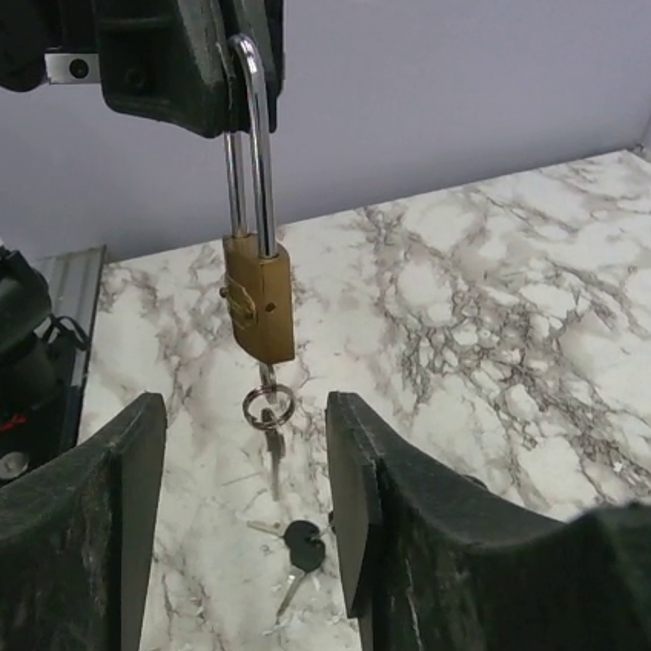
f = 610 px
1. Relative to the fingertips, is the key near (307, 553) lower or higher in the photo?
Lower
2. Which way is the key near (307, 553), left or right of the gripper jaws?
Right
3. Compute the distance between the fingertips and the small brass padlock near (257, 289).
Roughly 0.028 meters
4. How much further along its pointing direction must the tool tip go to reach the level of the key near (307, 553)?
Roughly 0.055 meters
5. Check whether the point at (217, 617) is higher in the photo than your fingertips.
No
